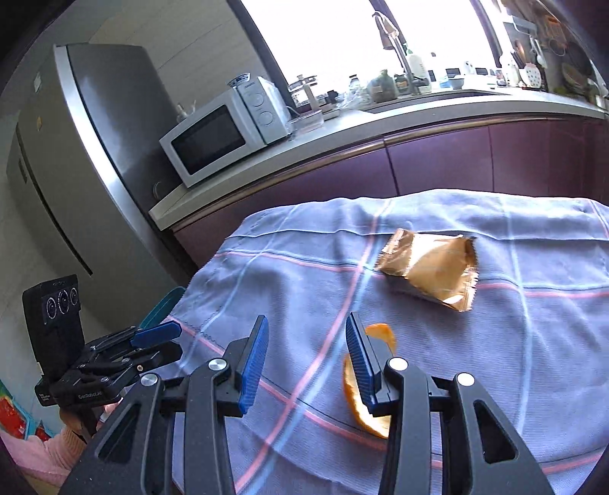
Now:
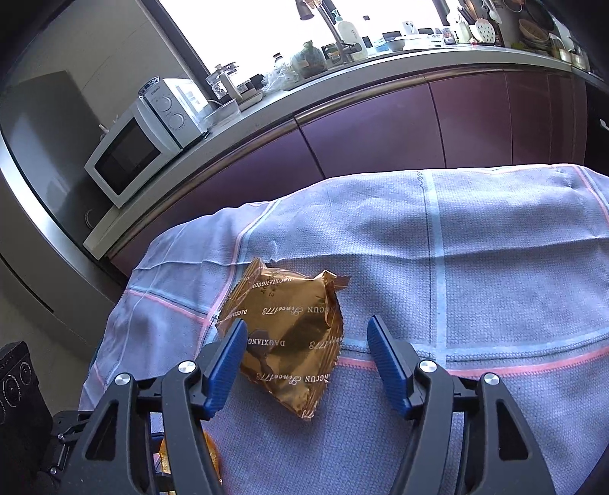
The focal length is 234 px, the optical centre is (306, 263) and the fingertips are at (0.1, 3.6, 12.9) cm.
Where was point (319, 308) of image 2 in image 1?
[466, 250]
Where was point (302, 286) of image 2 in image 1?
[453, 240]
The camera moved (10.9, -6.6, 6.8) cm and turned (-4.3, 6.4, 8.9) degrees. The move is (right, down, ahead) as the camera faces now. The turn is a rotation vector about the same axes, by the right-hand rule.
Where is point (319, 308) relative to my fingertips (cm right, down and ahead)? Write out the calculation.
Match in image 1: (466, 250)
Lens distortion: too large to triangulate
Estimated depth: about 11.7 cm
Right of the camera = (x - centre x) * depth / focal length = (319 - 306) * 11.7 / 234 = 0.7 cm
Down from the camera = (y - centre y) * depth / focal length = (308 - 263) * 11.7 / 234 = 2.2 cm
Offset = (right, down, depth) - fingertips = (0.7, 2.2, 11.7) - (0.1, 3.6, 12.9) = (0.6, -1.4, -1.2) cm
Would the fingertips close on that exact spot? maybe
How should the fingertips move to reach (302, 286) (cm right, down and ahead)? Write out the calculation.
Match in image 1: (453, 240)
Lens distortion: too large to triangulate
Estimated depth: about 12.5 cm
Right of the camera = (x - centre x) * depth / focal length = (302 - 306) * 12.5 / 234 = -0.2 cm
Down from the camera = (y - centre y) * depth / focal length = (286 - 263) * 12.5 / 234 = 1.2 cm
Offset = (right, down, depth) - fingertips = (-0.2, 1.2, 12.5) - (0.1, 3.6, 12.9) = (-0.3, -2.4, -0.4) cm
Would the fingertips close on that exact spot? no
